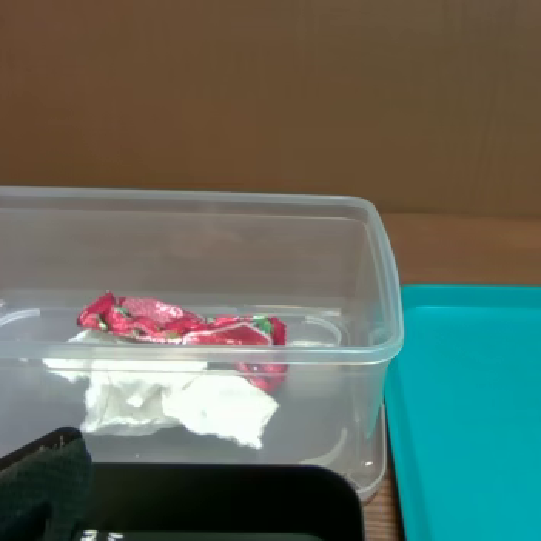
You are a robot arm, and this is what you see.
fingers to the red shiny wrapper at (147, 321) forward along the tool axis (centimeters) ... 22.1
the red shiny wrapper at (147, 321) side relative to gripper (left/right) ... left
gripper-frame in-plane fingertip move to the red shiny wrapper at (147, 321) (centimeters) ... left: 12.4, down: 10.3
